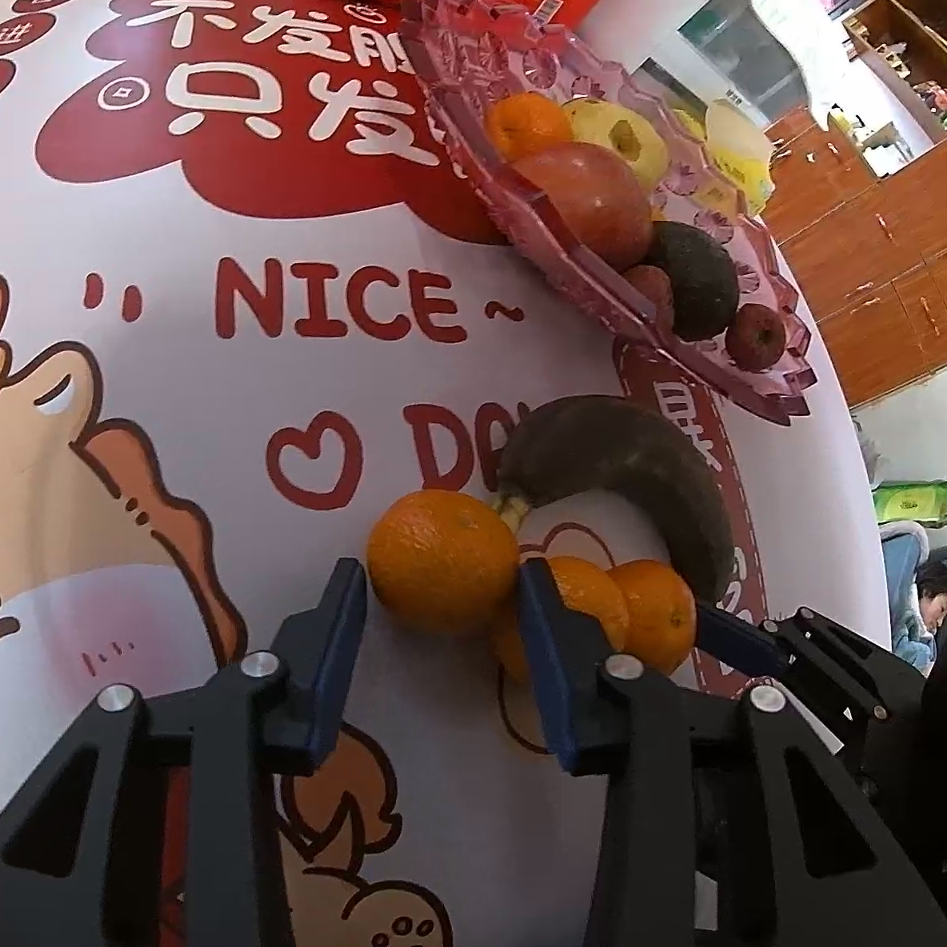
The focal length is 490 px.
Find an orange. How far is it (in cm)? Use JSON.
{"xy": [438, 551], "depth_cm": 11.4}
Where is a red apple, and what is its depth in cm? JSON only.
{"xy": [589, 183], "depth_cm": 16.6}
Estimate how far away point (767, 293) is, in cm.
24.3
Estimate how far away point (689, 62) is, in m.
0.318
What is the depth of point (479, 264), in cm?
20.0
